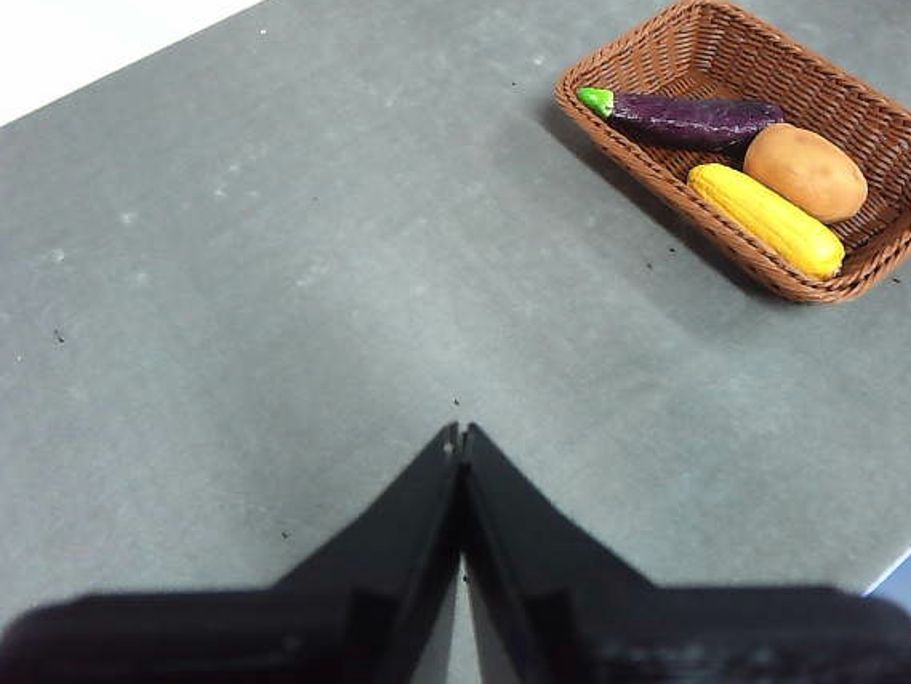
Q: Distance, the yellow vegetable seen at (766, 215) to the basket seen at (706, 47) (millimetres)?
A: My estimate is 223 millimetres.
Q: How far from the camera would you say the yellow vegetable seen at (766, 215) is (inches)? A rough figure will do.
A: The camera is 21 inches from the yellow vegetable seen at (766, 215).
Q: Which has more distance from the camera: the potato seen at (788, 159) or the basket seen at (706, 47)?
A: That would be the basket.
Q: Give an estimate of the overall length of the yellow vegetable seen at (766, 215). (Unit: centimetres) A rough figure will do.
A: Around 12 centimetres, longest side.
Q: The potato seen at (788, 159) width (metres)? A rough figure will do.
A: 0.06 metres wide.
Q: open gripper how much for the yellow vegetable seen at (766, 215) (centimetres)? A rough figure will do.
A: Probably around 3 centimetres.
